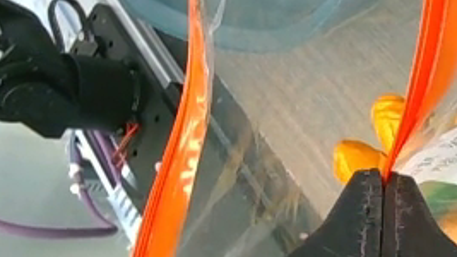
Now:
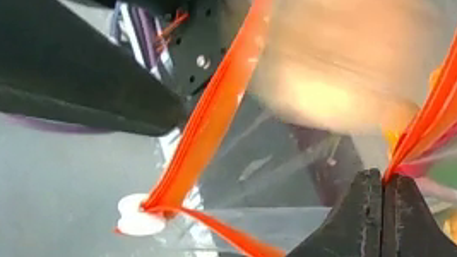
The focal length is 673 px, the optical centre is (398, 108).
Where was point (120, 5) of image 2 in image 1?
[75, 132]
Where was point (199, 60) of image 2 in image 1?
[157, 166]
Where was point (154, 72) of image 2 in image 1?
[119, 189]
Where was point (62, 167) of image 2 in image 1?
out of view
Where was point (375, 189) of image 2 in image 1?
on the gripper
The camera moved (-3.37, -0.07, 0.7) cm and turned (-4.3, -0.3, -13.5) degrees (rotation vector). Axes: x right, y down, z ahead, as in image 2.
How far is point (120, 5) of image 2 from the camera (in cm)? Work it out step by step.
Match in image 1: (75, 132)
Lens distortion: small
Without the rotation = (75, 132) rotated by (4.3, 0.3, 13.5) degrees = (87, 6)
Disparity in x = 87 - 120 = -33 px
Pixels from centre = 87 - 398 = -311 px
Depth = (focal length * move right - pixels from centre * move ahead) / disparity = (673 * (-3.37) - (-311) * 0.7) / (-33) = (-2268.01 - (-217.7)) / (-33) = -2050.31 / (-33) = 62.1 cm
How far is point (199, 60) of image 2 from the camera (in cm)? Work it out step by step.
Match in image 1: (157, 166)
Lens distortion: small
Without the rotation = (157, 166) rotated by (4.3, 0.3, 13.5) degrees = (160, 59)
Disparity in x = 160 - 199 = -39 px
Pixels from centre = 160 - 398 = -238 px
Depth = (focal length * move right - pixels from centre * move ahead) / disparity = (673 * (-3.37) - (-238) * 0.7) / (-39) = (-2268.01 - (-166.6)) / (-39) = -2101.41 / (-39) = 53.9 cm
